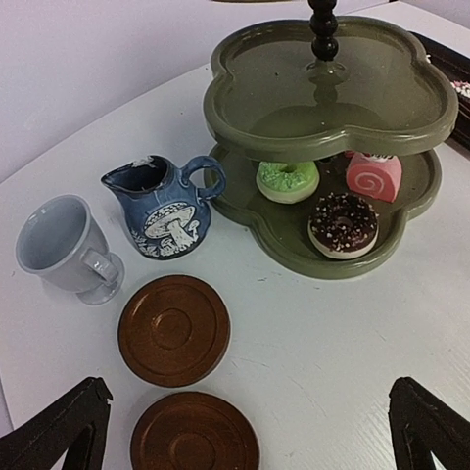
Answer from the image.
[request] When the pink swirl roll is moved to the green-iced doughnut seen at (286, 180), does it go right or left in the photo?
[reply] left
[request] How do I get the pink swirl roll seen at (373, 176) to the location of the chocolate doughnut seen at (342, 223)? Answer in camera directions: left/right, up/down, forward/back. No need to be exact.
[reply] left by 43 millimetres, then down by 49 millimetres, then back by 26 millimetres
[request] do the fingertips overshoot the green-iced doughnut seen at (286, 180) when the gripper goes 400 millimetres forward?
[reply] yep
